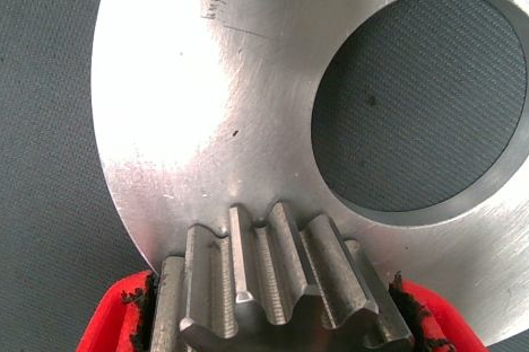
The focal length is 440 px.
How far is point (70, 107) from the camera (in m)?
0.09
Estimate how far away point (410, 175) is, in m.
0.10
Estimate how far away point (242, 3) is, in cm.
7.9
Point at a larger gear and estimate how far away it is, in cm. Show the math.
Location: (282, 343)
Opposite edges: (154, 328), (406, 325)
Apparent span = √((406 − 154)² + (328 − 325)²) = 252 px
Real span ≈ 4.2 cm
Depth = focal length × real span ÷ apparent span = 440 × 4.2 ÷ 252 = 7.3 cm
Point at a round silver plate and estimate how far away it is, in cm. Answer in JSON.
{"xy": [224, 19], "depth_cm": 8.0}
